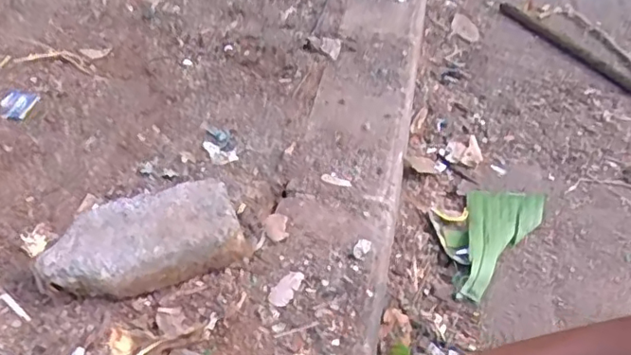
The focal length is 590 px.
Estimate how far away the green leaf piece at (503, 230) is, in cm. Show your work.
Edges: (477, 190), (477, 302)
True span ≈ 16.5 cm
Span in pixels = 302 − 190 = 112 px
Depth = focal length × true span ÷ span in pixels = 590 × 16.5 ÷ 112 = 86.9 cm
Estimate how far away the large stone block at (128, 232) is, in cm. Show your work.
Edges: (34, 276), (236, 213)
True span ≈ 23.7 cm
Span in pixels = √((236 − 34)² + (276 − 213)²) = 212 px
Depth = focal length × true span ÷ span in pixels = 590 × 23.7 ÷ 212 = 66.0 cm
